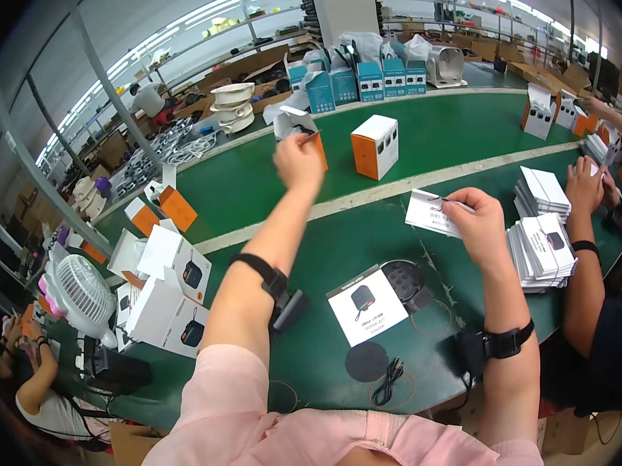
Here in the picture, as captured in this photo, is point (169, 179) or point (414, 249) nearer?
point (414, 249)

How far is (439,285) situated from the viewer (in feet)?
1.13

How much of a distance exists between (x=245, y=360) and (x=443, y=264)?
0.34 m

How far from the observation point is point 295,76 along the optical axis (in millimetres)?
797

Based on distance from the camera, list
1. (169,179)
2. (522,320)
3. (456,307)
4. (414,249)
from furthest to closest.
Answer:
1. (169,179)
2. (414,249)
3. (456,307)
4. (522,320)

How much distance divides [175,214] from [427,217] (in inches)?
22.26

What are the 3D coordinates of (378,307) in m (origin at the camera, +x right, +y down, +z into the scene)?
(0.105, 0.117, 0.352)

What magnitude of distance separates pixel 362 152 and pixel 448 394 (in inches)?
18.91

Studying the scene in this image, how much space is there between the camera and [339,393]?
0.954 ft

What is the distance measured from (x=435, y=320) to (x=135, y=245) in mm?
558

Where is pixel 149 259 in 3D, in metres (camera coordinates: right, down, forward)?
(-0.279, 0.044, 0.342)

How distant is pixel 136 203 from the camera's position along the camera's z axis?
55.8 centimetres

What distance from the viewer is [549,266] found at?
22.0 centimetres

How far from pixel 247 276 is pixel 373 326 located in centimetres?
20.4

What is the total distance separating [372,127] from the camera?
0.46 meters

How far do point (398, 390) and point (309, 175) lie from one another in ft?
1.14

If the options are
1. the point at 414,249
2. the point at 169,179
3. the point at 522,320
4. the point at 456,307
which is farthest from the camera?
the point at 169,179

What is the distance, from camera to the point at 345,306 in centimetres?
36.9

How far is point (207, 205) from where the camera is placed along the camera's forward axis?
80.1 centimetres

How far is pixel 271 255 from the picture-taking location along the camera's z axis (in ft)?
0.99

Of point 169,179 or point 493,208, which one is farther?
point 169,179

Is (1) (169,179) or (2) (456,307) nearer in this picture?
(2) (456,307)

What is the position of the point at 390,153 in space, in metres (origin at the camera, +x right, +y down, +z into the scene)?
(0.176, -0.181, 0.496)
